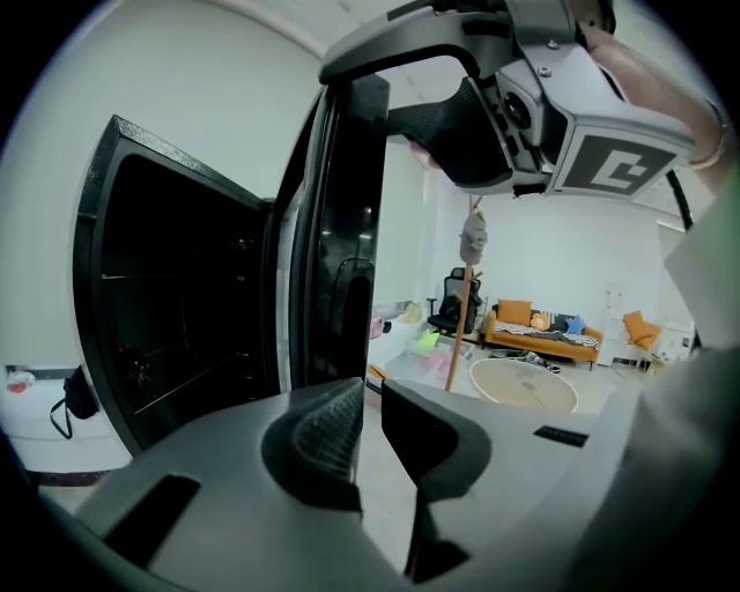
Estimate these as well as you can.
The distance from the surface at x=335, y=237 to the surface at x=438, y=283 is 2.8 m.
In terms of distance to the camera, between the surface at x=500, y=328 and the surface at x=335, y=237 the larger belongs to the surface at x=500, y=328.
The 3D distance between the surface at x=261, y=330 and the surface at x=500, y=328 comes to 2.7 m.
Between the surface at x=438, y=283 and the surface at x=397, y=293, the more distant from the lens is the surface at x=438, y=283.
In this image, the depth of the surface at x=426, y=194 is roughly 2.3 m.
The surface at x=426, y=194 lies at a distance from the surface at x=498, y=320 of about 2.3 m.
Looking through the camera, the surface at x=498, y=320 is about 2.4 m away.
